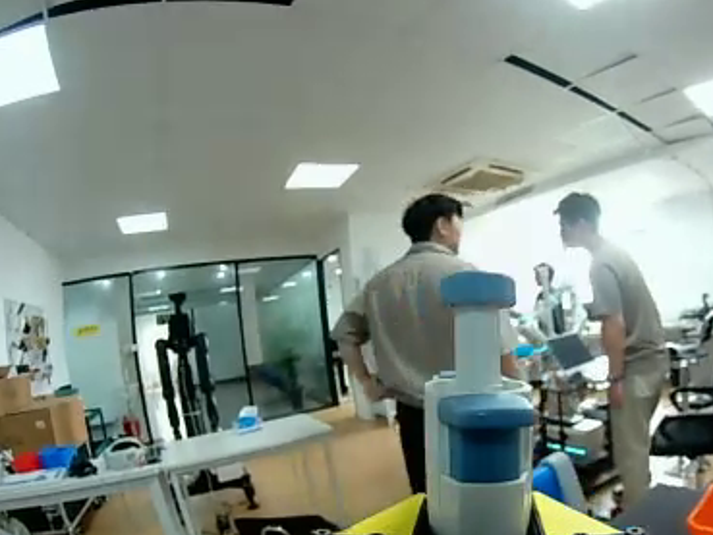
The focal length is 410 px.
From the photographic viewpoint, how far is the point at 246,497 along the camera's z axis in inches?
105.56

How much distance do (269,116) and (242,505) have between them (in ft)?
8.979

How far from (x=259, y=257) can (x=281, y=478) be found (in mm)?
3415

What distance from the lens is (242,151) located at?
317.1 centimetres

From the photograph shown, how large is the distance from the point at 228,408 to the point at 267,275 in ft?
6.385

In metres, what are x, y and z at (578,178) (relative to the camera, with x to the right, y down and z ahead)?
(2.316, -1.058, 3.931)

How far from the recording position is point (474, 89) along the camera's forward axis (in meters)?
2.533

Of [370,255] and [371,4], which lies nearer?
[371,4]

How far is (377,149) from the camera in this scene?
3.468 metres

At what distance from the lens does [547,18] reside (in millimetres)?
1717

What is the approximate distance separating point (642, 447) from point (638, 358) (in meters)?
0.367

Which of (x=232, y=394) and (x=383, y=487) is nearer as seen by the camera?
(x=383, y=487)

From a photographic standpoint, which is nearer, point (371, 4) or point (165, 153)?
point (371, 4)

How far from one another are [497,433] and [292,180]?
3976 millimetres

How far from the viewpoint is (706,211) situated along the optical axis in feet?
11.990

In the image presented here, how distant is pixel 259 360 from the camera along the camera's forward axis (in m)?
5.696

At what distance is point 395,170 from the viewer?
13.036ft

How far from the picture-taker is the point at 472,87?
2.506 m

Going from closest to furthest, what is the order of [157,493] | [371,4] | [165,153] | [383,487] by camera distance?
[157,493] → [371,4] → [383,487] → [165,153]

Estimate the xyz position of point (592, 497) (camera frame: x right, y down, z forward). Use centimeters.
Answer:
(127.6, 128.6, 175.6)

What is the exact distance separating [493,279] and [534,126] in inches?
135.62

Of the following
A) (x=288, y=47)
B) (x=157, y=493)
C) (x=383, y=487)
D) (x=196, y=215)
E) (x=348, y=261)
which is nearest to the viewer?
(x=157, y=493)

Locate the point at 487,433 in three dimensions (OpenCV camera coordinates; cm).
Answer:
(2.5, 3.3, 7.4)
